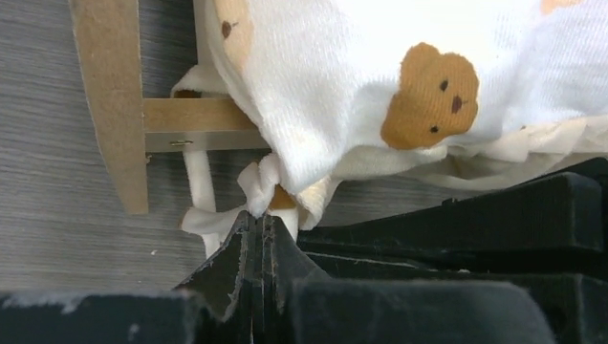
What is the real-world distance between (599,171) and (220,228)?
0.16 m

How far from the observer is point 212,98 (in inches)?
5.83

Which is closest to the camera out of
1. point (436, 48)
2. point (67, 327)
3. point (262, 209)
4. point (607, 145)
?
point (67, 327)

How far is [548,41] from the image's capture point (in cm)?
15.3

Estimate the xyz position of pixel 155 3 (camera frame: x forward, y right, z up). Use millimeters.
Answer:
(280, -104, 118)

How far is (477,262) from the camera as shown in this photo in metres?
0.14

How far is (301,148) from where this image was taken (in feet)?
0.42

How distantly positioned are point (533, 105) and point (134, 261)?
21.9cm

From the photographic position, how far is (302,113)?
12.7 centimetres

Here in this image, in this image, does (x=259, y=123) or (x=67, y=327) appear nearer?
(x=67, y=327)

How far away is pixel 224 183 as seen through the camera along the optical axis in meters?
0.27

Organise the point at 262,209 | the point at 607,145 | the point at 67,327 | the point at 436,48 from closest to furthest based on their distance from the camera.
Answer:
1. the point at 67,327
2. the point at 436,48
3. the point at 262,209
4. the point at 607,145

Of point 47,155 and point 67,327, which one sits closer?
point 67,327

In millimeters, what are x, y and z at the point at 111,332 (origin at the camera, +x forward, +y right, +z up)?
(31, -15, -12)

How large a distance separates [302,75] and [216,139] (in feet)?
0.18

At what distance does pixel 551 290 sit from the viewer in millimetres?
115

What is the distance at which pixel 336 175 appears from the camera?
0.16 metres

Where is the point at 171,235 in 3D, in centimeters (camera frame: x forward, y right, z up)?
(25.1, -8.3, -4.0)

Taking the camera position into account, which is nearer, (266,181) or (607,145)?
(266,181)

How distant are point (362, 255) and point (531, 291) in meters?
0.06

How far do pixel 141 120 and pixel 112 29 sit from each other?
0.03 meters

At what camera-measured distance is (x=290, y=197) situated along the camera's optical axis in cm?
15.1

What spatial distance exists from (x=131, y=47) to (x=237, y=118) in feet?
0.23
